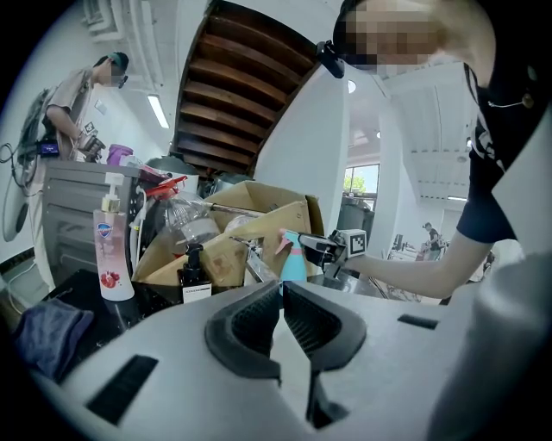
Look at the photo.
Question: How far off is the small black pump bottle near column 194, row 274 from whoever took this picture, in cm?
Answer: 24.0 cm from the camera.

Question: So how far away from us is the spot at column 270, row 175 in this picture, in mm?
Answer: Approximately 1688 mm.

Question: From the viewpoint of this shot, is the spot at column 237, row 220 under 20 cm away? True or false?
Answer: False.

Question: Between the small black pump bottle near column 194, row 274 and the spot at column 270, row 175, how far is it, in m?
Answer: Roughly 1.612 m.

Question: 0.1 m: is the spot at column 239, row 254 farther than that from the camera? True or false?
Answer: True.

